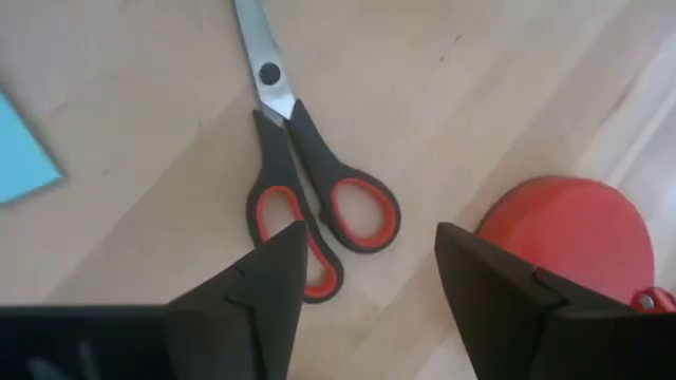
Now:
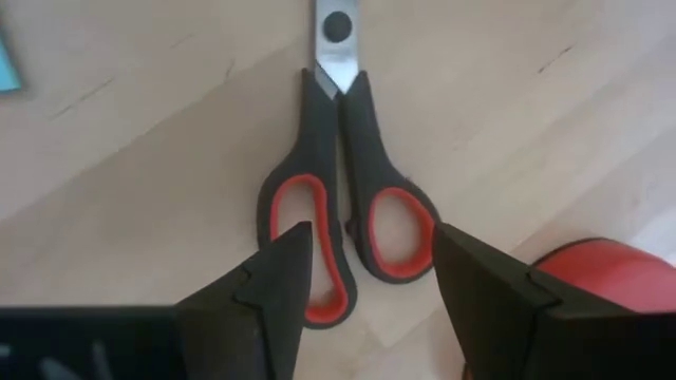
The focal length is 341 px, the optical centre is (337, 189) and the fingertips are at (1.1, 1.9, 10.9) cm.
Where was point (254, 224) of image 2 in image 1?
[247, 229]
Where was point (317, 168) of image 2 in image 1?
[283, 179]
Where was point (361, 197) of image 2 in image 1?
[323, 192]
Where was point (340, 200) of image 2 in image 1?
[309, 198]
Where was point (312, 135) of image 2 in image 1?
[273, 156]
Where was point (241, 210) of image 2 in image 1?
[235, 223]
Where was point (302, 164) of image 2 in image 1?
[271, 179]
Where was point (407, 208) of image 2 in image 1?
[363, 192]
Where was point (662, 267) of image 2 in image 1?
[603, 189]
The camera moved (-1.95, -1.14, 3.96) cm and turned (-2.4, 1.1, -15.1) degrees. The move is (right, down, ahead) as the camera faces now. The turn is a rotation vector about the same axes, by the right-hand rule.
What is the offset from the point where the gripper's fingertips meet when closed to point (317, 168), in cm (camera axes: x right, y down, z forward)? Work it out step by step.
Match in image 1: (283, 179)
Lens distortion: small
With the camera's turn undone = (283, 179) rotated by (2.4, -1.1, 15.1) degrees = (283, 150)
Parallax in x = 283 - 317 = -34 px
Pixels from centre = 283 - 337 = -54 px
Depth = (focal length × move right - pixels from centre × move ahead) / parallax = (341 × (-1.95) - (-54) × 3.96) / (-34) = (-664.95 - (-213.84)) / (-34) = -451.11 / (-34) = 13.3 cm
Right of the camera = (x - centre x) × depth / focal length = (317 - 337) × 13.3 / 341 = -0.8 cm
Down from the camera = (y - centre y) × depth / focal length = (168 - 189) × 13.3 / 341 = -0.8 cm
Offset = (right, down, depth) - fingertips = (-0.8, -0.8, 13.3) - (1.1, 1.9, 10.9) = (-1.9, -2.7, 2.4) cm
If I closed now, would that point be between the fingertips? no
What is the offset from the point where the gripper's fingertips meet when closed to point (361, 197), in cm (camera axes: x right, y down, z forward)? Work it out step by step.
Match in image 1: (323, 192)
Lens distortion: small
With the camera's turn undone = (323, 192) rotated by (2.4, -1.1, 15.1) degrees = (318, 173)
Parallax in x = 318 - 361 = -43 px
Pixels from centre = 318 - 337 = -19 px
Depth = (focal length × move right - pixels from centre × move ahead) / parallax = (341 × (-1.95) - (-19) × 3.96) / (-43) = (-664.95 - (-75.24)) / (-43) = -589.71 / (-43) = 13.7 cm
Right of the camera = (x - centre x) × depth / focal length = (361 - 337) × 13.7 / 341 = 1.0 cm
Down from the camera = (y - centre y) × depth / focal length = (197 - 189) × 13.7 / 341 = 0.3 cm
Offset = (right, down, depth) - fingertips = (1.0, 0.3, 13.7) - (1.1, 1.9, 10.9) = (-0.1, -1.6, 2.8) cm
If I closed now, would that point be between the fingertips? no
